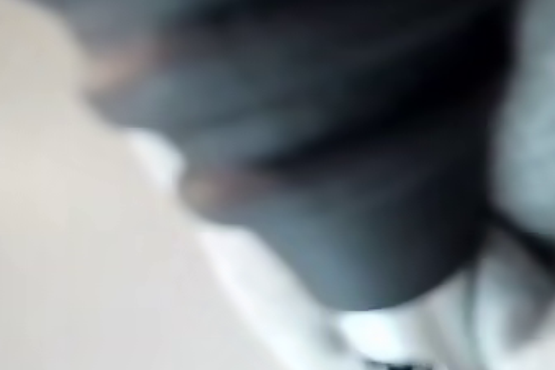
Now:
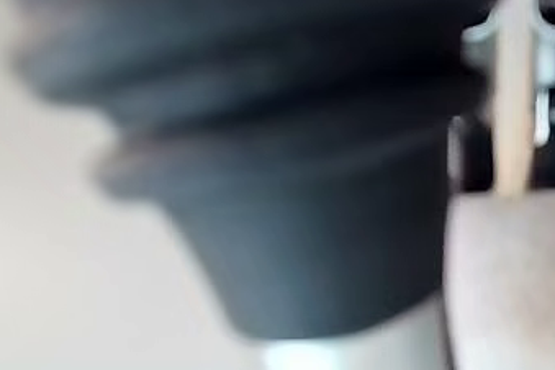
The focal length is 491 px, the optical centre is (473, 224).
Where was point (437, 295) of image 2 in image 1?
on the gripper
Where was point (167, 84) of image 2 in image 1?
on the gripper
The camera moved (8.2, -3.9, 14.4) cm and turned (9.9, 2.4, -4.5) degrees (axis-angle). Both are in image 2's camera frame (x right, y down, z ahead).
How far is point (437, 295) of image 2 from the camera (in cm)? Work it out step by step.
Match in image 1: it moves with the camera, so can't triangulate
Depth ≈ 7.5 cm
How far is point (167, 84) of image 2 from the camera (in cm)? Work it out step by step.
Match in image 1: it moves with the camera, so can't triangulate
Depth ≈ 4.9 cm
